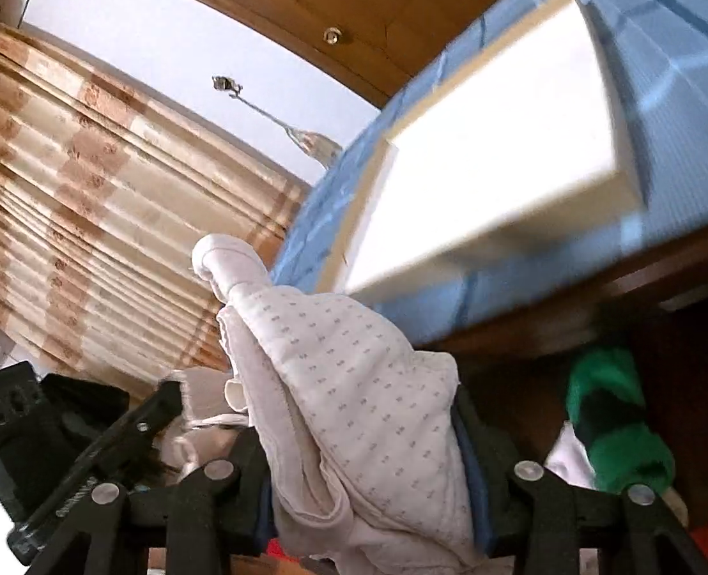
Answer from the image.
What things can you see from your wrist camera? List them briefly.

Patterned cloth, shallow box, blue bedding or tablecloth, curtain, green and black item, gripper parts.

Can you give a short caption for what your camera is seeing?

Gripper holding pale patterned fabric indoors

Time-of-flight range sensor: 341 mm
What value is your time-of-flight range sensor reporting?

My time-of-flight range sensor is reporting 341 mm.

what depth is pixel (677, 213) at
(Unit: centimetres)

11.1 centimeters.

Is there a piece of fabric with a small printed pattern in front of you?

Yes, a pale fabric with a small printed pattern is right in front of me.

